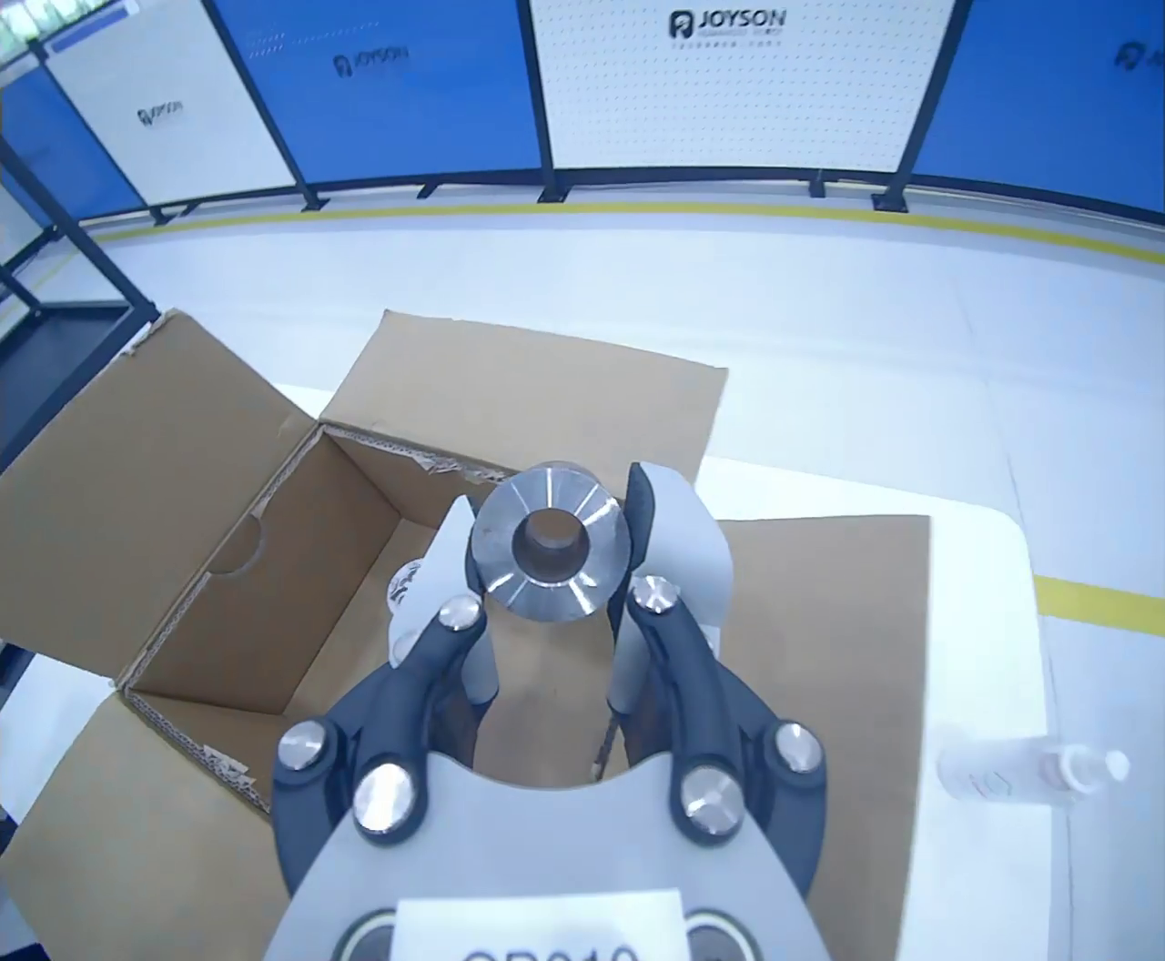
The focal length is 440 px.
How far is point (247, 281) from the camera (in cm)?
212.3
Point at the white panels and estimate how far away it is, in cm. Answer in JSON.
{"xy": [739, 82], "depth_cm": 159.9}
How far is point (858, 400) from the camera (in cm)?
129.1
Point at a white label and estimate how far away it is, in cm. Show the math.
Pixel: (540, 925)
Edges: (396, 925), (686, 925)
Size in the image = 686 − 396 = 290 px
Actual size ≈ 3.5 cm
Depth = focal length × actual size ÷ size in the image = 440 × 3.5 ÷ 290 = 5.3 cm
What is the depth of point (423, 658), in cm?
8.0
